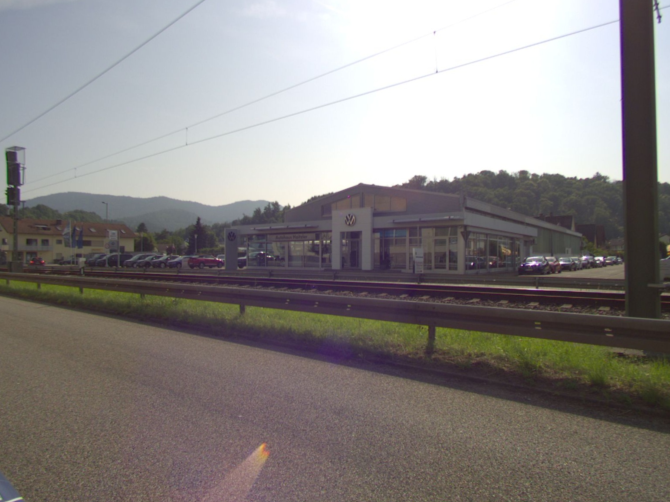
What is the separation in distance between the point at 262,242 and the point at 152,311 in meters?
30.8

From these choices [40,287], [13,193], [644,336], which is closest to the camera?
[644,336]

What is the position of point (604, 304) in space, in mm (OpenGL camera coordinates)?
(5243, -1002, -8606)

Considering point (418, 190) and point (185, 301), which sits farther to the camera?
point (418, 190)

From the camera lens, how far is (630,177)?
6403 mm

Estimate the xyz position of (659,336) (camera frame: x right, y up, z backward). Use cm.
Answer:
(304, -78, -417)

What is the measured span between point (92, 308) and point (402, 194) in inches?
946

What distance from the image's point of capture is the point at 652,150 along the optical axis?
620 cm

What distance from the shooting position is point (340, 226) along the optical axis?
33112 mm

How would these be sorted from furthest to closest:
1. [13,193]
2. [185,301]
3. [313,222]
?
[313,222]
[13,193]
[185,301]

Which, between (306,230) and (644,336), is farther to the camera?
(306,230)

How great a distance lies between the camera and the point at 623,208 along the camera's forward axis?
649 centimetres

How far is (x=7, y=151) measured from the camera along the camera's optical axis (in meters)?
24.4

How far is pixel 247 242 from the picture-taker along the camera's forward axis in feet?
135

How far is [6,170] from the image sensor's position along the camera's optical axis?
24635 millimetres

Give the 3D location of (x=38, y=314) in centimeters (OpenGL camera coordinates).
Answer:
(-732, -154, -1049)

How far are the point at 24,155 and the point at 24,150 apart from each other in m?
0.38

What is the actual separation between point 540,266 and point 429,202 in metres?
9.85

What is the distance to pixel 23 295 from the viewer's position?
48.4 ft

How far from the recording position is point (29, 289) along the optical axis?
1527 cm

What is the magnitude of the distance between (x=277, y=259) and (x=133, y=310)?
29.5 meters

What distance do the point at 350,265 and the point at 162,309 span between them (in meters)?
26.7

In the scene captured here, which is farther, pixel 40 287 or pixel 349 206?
pixel 349 206
